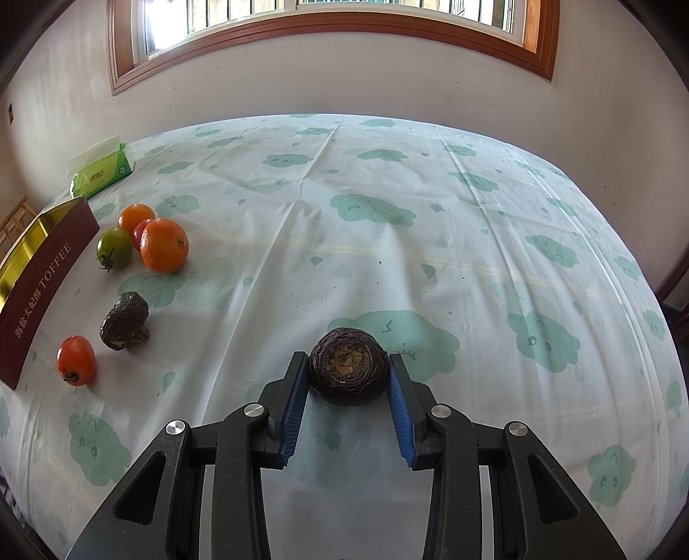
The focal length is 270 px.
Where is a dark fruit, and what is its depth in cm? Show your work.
Pixel: (348, 370)
Endpoints: (310, 366), (387, 366)
Apparent span = 387 - 310 = 77 px
Physical span ~ 3.3 cm
Distance from the camera = focal length * physical span / apparent span = 270 * 3.3 / 77 = 11.6 cm
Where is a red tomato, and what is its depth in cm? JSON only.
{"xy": [137, 236], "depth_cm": 16.3}
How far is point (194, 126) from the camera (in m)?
0.47
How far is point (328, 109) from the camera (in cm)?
62.1
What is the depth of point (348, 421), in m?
0.11
